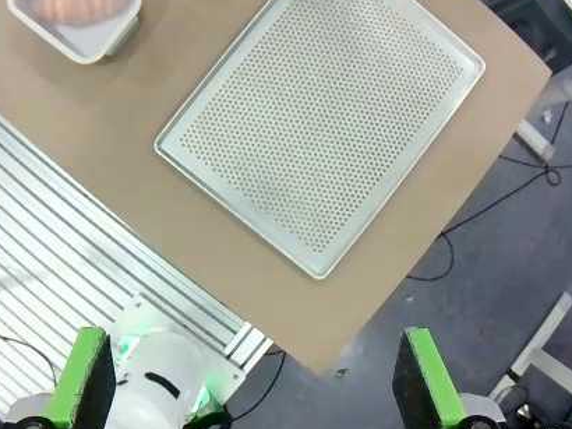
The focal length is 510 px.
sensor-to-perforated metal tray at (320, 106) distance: 695 millimeters.
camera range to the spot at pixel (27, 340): 842 millimeters.
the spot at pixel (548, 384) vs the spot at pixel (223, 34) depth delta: 1013 millimeters.
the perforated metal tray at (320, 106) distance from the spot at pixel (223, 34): 172 millimeters.
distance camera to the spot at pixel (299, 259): 706 millimeters.
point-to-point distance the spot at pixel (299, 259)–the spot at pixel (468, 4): 463 millimeters.
